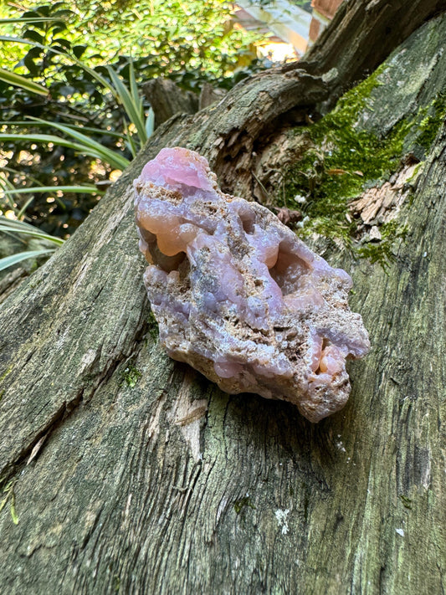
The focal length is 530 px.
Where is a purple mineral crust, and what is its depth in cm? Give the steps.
Position in the image: (243, 291)
Edges: (142, 171), (343, 404)
Apparent size = sqrt((343 - 142)^2 + (404 - 171)^2) = 308 px
True size: about 8.0 cm
Distance = focal length * true size / apparent size = 530 * 8.0 / 308 = 13.8 cm
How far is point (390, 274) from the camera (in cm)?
16.8
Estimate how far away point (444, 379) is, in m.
0.149
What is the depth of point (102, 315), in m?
0.157
